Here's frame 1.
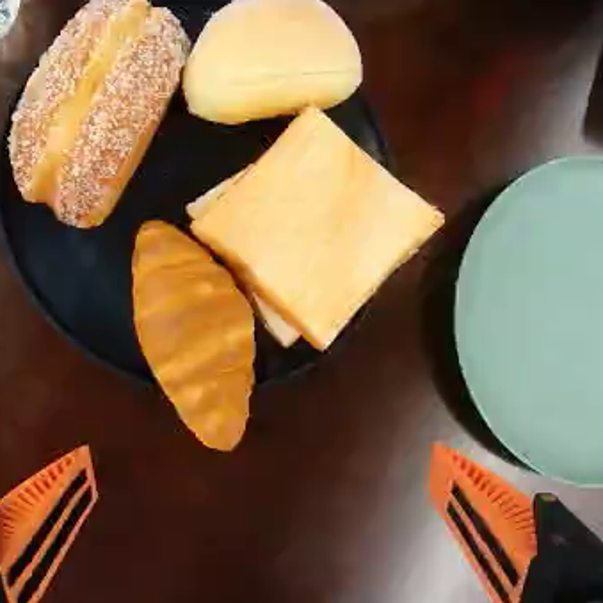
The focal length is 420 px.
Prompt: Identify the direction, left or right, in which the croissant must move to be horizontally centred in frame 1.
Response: right

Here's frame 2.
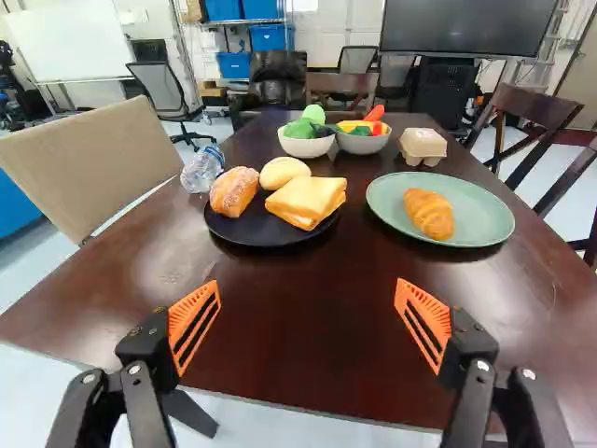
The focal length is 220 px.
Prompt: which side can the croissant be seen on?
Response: right

